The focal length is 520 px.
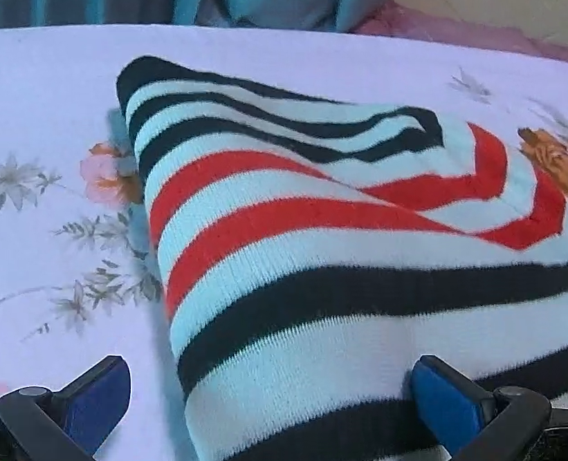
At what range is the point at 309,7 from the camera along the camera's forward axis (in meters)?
1.337

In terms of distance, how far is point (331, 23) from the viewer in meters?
1.409

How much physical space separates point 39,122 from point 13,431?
250 mm

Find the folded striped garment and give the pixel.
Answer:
(328,286)

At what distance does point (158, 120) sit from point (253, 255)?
0.105 meters

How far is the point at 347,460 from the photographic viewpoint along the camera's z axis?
0.122 m

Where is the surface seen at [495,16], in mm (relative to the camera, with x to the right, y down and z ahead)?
(797, -804, 1720)

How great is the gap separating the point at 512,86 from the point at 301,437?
48.0cm

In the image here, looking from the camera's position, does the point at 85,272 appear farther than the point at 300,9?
No

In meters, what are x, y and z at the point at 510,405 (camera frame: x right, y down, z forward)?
(0.045, 0.034, 0.092)

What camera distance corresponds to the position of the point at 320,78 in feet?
1.282

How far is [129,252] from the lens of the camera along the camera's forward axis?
233mm

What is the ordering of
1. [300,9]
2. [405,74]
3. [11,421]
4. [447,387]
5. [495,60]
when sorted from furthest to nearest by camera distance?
1. [300,9]
2. [495,60]
3. [405,74]
4. [447,387]
5. [11,421]

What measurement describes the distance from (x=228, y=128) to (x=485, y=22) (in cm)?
184.0

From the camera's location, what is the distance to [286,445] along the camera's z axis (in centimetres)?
12.3

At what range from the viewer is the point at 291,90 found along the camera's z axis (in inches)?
14.25

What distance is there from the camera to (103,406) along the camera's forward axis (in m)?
0.119

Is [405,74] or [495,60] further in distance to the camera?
[495,60]
